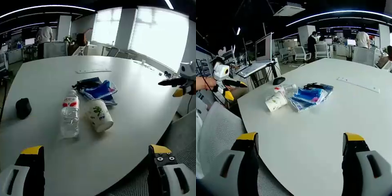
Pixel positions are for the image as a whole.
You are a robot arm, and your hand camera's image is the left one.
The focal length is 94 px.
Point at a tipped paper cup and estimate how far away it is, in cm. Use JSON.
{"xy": [99, 116], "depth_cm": 24.5}
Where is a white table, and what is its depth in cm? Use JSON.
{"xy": [130, 85], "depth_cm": 56.6}
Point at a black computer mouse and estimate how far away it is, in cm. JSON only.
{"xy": [23, 108], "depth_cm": 24.8}
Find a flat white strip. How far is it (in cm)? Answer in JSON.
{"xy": [92, 70], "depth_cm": 66.0}
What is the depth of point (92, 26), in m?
3.51
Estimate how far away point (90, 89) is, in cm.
36.5
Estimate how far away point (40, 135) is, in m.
0.22
